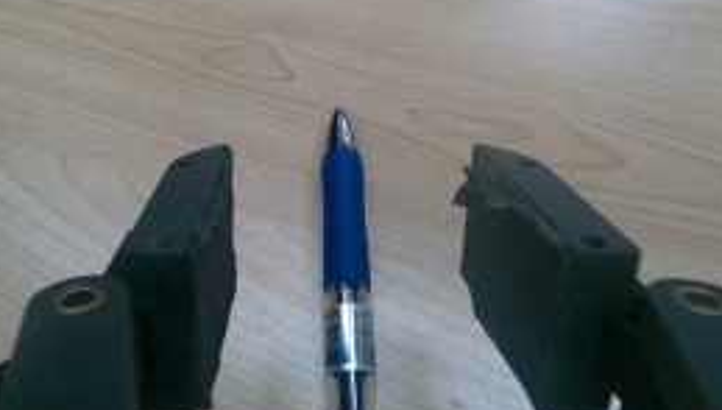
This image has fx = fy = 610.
| depth of the surface at (107, 46) | 7.7 inches |
| depth of the surface at (444, 283) | 6.4 inches |
| depth of the surface at (288, 386) | 5.8 inches |
